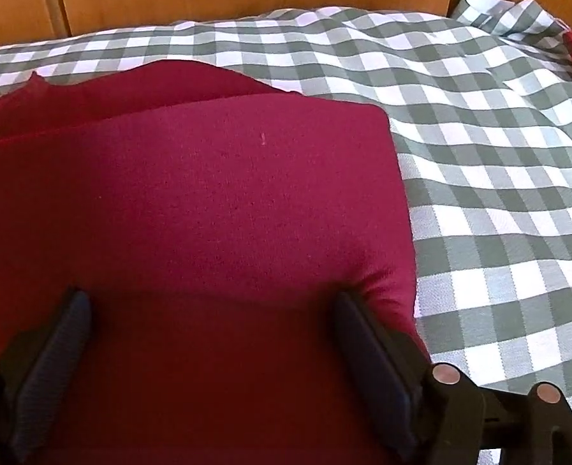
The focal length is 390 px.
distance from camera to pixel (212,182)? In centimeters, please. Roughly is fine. 12 cm from the camera.
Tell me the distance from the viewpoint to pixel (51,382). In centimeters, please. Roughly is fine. Its depth is about 8 cm.
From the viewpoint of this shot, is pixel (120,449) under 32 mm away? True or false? False
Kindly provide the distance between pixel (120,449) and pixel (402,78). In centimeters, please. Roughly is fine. It's about 22 cm.
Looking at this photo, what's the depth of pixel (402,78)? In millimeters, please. 209 mm.
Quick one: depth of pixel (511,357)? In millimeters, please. Looks like 121 mm.
